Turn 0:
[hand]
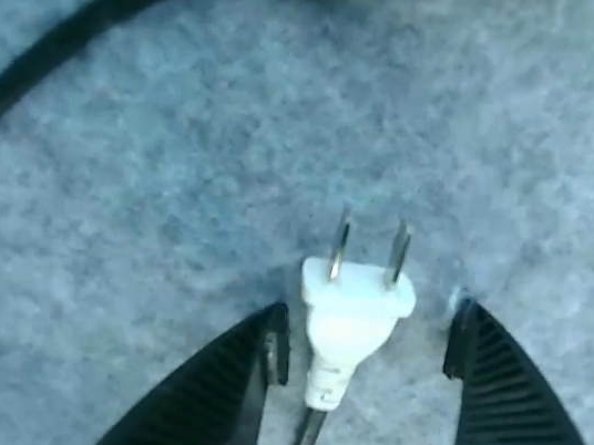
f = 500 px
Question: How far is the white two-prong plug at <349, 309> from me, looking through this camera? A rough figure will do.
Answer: Around 10 centimetres

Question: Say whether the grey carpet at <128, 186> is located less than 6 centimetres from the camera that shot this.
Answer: No

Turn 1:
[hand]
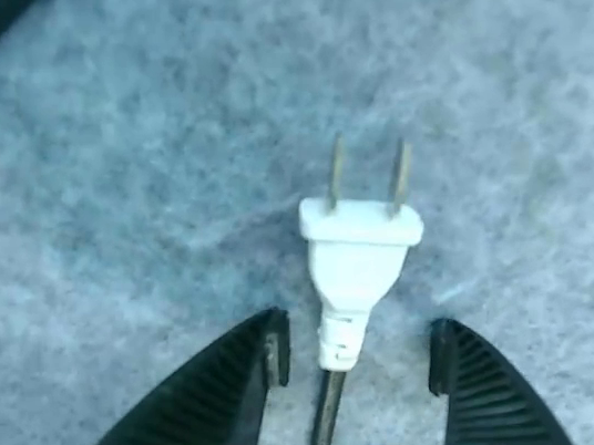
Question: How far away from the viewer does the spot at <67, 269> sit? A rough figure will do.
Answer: Around 11 centimetres

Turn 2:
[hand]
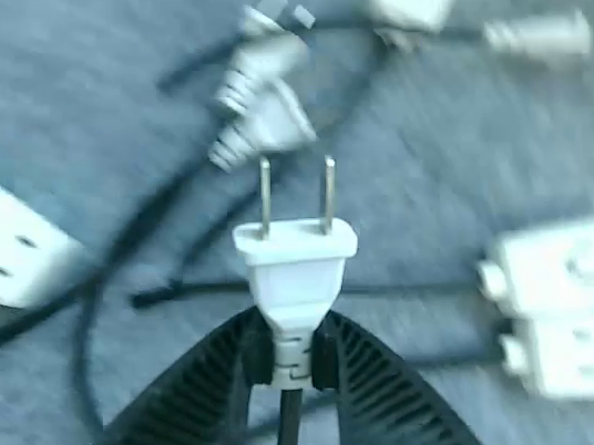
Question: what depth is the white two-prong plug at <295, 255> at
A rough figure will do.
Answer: Around 11 centimetres

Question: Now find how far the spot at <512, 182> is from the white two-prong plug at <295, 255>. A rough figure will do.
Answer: Around 13 centimetres

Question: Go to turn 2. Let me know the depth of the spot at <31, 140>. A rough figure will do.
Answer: Around 19 centimetres

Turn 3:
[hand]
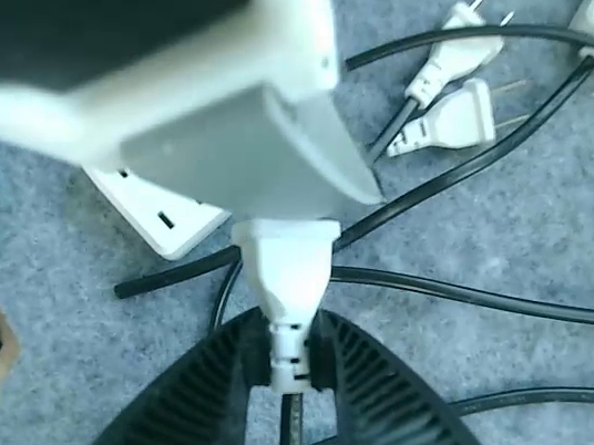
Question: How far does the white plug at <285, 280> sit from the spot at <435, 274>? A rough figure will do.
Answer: Around 9 centimetres

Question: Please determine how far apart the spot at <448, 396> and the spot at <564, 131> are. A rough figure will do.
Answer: Around 11 centimetres

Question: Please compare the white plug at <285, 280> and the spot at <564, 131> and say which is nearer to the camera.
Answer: The white plug at <285, 280>

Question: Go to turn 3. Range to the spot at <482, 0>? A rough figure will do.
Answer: Around 20 centimetres

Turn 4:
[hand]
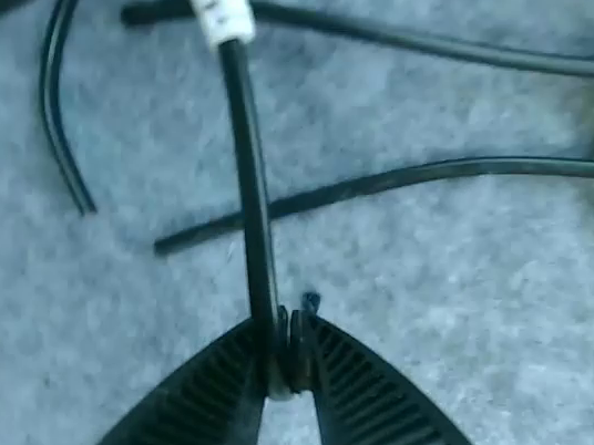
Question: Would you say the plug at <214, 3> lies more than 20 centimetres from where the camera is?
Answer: No

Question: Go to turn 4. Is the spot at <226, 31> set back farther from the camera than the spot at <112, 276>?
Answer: No

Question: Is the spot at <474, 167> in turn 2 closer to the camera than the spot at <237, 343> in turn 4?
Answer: No

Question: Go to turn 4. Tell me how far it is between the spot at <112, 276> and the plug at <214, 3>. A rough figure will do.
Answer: Around 8 centimetres

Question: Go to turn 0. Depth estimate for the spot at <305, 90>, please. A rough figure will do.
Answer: Around 9 centimetres

